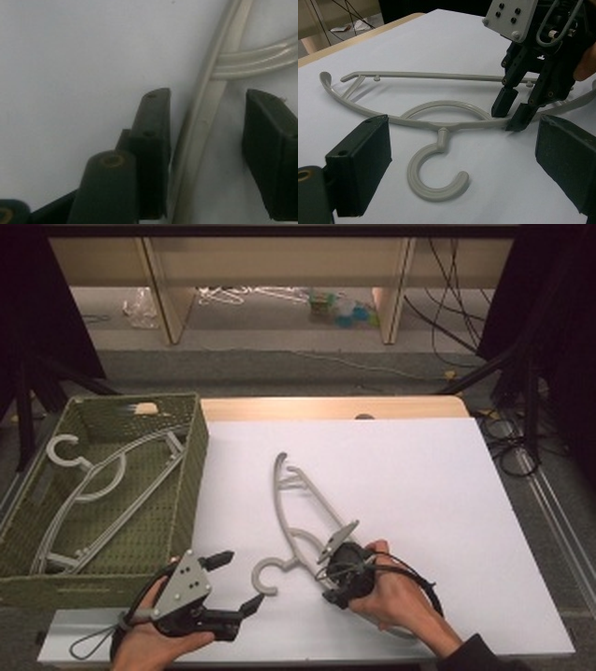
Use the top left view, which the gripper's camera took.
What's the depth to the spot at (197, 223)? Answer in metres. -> That's 0.110 m.
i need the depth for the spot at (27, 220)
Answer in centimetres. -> Close to 6.0 cm.
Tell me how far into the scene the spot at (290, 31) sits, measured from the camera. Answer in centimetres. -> 10.6 cm or so.
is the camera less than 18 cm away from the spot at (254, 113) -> yes
